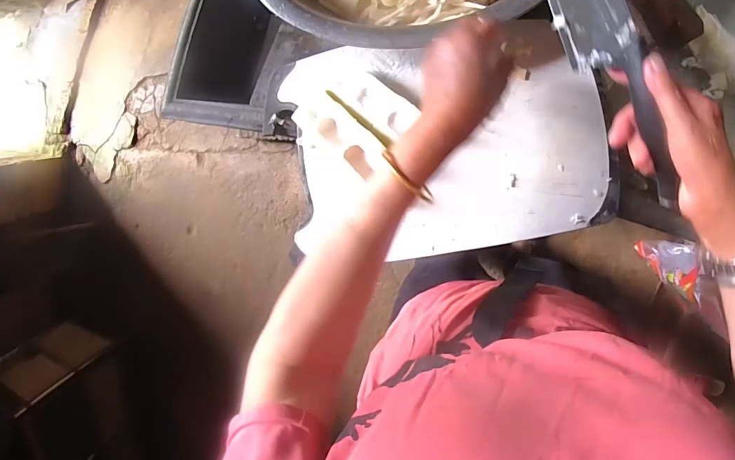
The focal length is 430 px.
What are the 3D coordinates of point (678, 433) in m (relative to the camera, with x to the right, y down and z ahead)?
(0.150, 0.099, 0.154)

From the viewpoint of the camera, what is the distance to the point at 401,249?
0.501 meters

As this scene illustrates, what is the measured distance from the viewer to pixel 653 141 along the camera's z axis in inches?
10.30

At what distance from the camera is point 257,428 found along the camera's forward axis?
0.804ft

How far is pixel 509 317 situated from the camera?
329 mm

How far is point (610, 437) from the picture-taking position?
16.6 centimetres

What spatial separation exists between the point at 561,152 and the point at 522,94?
3.28 inches

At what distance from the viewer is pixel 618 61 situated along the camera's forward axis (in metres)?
0.268

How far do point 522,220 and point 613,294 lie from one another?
1.006 meters

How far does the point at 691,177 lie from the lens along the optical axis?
239 millimetres

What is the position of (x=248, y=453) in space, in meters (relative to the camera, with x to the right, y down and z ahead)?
(-0.079, 0.130, 0.230)

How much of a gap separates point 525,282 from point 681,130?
204 mm

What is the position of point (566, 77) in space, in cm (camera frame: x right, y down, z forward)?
(22.9, -19.2, 45.7)

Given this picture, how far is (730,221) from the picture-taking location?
220 mm

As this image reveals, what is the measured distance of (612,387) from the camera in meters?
0.201
